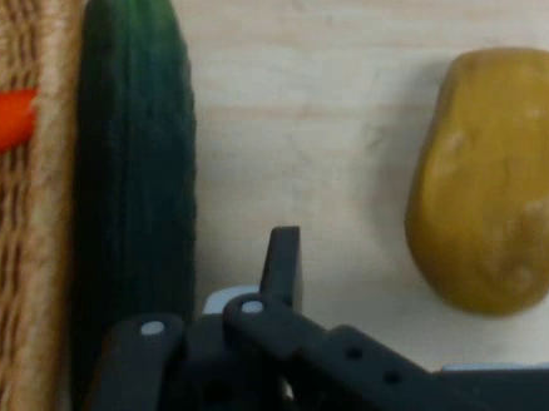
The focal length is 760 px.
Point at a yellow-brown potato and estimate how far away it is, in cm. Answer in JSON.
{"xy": [499, 179], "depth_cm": 22.0}
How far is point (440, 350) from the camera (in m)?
0.246
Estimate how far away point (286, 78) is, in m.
0.268
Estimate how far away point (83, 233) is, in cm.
22.7
